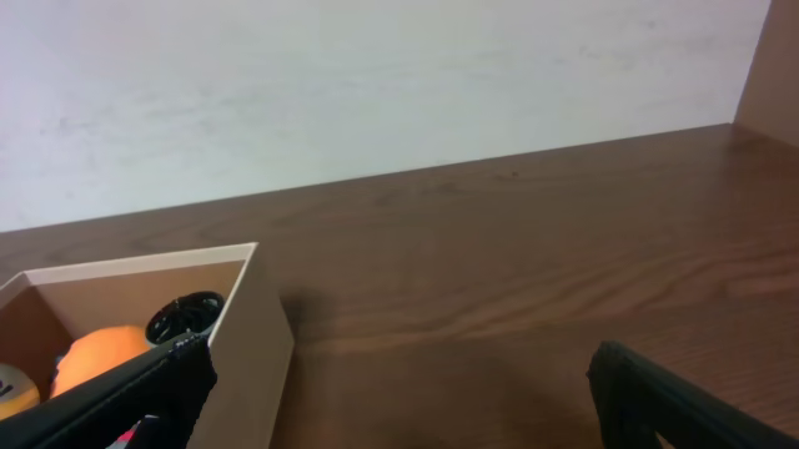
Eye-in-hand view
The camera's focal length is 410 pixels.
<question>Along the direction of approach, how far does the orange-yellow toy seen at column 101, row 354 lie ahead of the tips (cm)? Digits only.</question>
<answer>13.3</answer>
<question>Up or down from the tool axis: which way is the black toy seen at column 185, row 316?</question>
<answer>down</answer>
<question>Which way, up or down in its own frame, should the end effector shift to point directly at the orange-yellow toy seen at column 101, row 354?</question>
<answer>down</answer>
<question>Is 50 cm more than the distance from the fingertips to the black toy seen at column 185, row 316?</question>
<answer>yes</answer>
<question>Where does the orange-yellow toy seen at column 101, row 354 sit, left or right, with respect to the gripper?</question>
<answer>left</answer>
